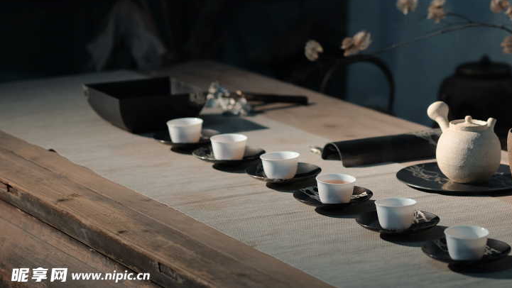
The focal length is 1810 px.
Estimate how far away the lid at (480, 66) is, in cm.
364.7
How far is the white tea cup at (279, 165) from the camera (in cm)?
286.3
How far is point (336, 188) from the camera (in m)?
2.704
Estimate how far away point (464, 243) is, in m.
2.413
